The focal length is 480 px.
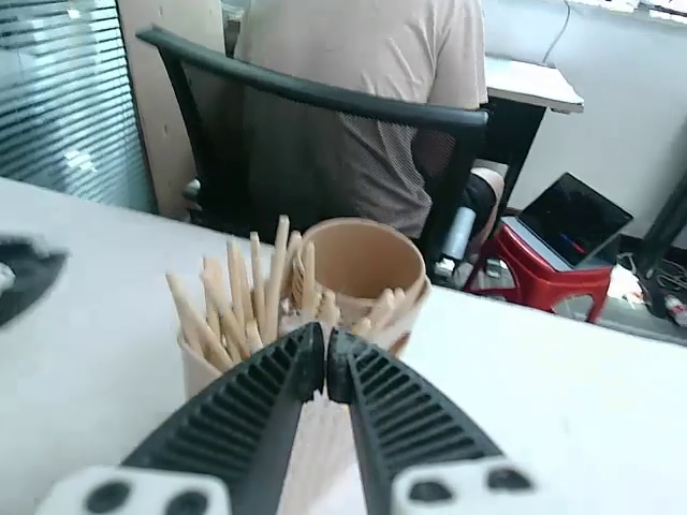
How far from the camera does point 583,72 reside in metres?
2.105

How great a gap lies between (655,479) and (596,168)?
2165mm

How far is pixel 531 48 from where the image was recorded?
2095mm

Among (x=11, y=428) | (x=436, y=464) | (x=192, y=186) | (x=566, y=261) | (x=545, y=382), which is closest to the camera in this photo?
(x=436, y=464)

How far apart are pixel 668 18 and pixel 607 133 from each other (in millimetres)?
495

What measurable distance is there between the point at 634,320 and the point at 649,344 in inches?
65.80

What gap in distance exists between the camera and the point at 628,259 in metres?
2.391

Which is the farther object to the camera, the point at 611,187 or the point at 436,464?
the point at 611,187

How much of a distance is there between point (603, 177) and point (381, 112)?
2.096 meters

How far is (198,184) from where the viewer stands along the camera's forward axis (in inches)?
36.46

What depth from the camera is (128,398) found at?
0.381 m

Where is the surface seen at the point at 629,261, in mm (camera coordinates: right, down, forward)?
(1345, 16, 2378)

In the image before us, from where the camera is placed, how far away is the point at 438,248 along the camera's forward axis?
783mm

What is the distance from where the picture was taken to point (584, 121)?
219.7 cm

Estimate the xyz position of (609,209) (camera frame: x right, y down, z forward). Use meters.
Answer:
(0.680, -0.129, 1.298)

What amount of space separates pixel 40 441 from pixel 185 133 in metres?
1.255

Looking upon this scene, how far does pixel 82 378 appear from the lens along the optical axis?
0.390 meters

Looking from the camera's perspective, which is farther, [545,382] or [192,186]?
[192,186]

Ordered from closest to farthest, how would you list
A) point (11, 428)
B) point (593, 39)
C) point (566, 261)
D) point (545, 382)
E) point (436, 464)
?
point (436, 464) < point (11, 428) < point (545, 382) < point (566, 261) < point (593, 39)

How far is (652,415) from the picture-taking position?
0.458m

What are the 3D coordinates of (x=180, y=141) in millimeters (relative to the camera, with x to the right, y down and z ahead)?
(-517, -348, 1447)

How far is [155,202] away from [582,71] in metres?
1.828

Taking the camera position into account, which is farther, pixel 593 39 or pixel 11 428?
pixel 593 39
